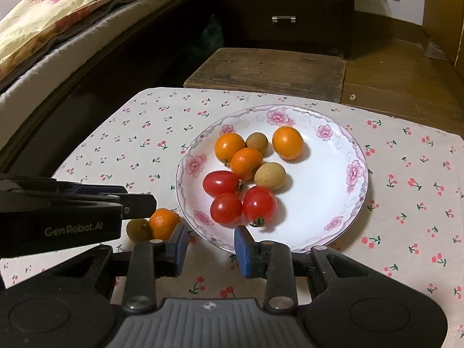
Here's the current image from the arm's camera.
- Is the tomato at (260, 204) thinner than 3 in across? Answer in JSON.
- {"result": true}
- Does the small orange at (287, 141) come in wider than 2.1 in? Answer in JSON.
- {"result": false}
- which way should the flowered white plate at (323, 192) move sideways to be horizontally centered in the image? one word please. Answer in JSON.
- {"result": "left"}
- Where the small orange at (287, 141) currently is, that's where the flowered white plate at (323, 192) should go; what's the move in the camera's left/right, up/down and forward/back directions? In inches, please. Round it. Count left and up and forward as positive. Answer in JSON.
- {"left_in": 1, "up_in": 2, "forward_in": 1}
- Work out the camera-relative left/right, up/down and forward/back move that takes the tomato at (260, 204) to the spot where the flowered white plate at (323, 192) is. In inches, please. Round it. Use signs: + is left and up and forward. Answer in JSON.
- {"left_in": -3, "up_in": 0, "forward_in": 1}
